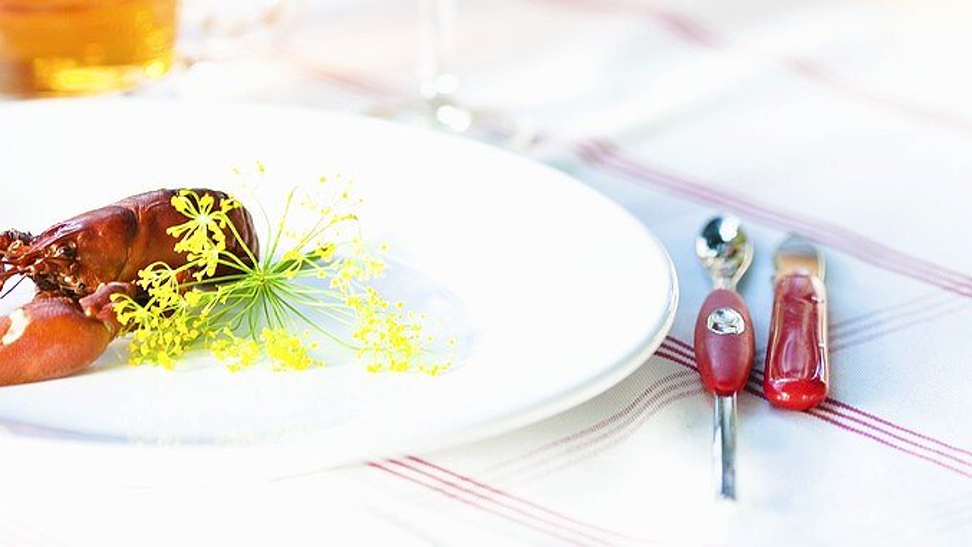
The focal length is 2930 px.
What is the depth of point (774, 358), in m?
0.777
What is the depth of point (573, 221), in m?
0.796
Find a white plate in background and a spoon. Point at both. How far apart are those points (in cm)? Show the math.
White plate in background: at (201, 415), depth: about 73.9 cm
Spoon: at (724, 336), depth: about 76.9 cm
Difference across the image: about 13.8 cm
Depth difference = 76.9 - 73.9 = 3.0 cm
Total distance = sqrt(difference across the image^2 + depth difference^2) = sqrt(13.8^2 + 3.0^2) = 14.1 cm
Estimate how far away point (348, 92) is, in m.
0.988
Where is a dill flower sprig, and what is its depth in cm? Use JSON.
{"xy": [273, 293], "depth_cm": 78.6}
